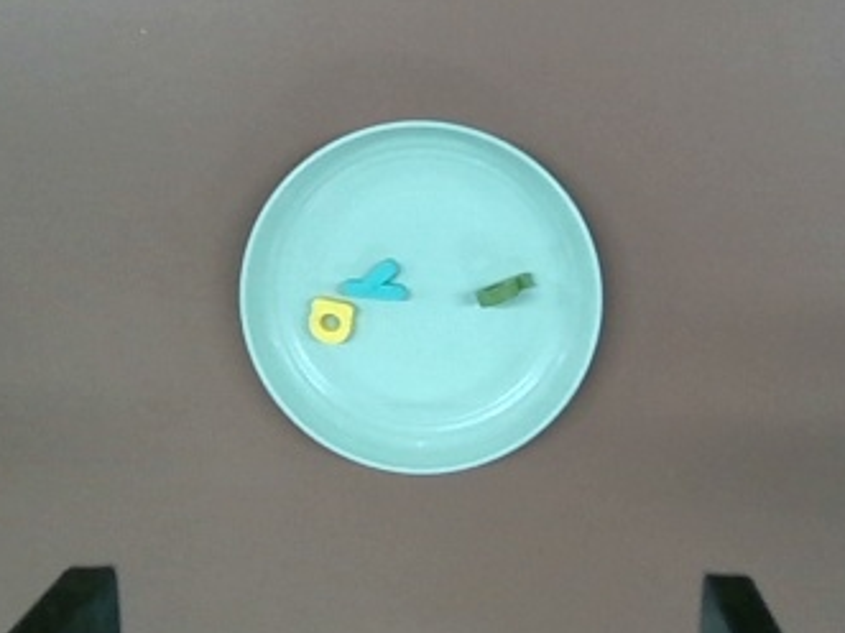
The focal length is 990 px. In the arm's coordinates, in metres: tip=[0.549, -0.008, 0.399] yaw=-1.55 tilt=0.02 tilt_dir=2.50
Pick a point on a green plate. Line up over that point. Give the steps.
Green plate: pixel (422, 389)
Where the gripper would land: (467, 248)
Error right in the image ~ -0.027 m
Error up in the image ~ -0.082 m
Image right, in the arm's axes = (cos(yaw), sin(yaw)) = (cos(-1.55), sin(-1.55)) = (0.021, -1.000)
Image up, in the arm's axes = (-sin(yaw), cos(yaw)) = (1.000, 0.021)
Move = error right * image right + error up * image up = -0.027 * (0.021, -1.000) + (-0.082) * (1.000, 0.021) = (-0.083, 0.025) m
Goal = tip + move = (0.549, -0.008) + (-0.083, 0.025) = (0.466, 0.017) m
Distance to move = sqrt((-0.083)**2 + 0.025**2) = 0.087 m
Lined up to begin with (within 0.02 m)? 0.087 >= 0.02, so no
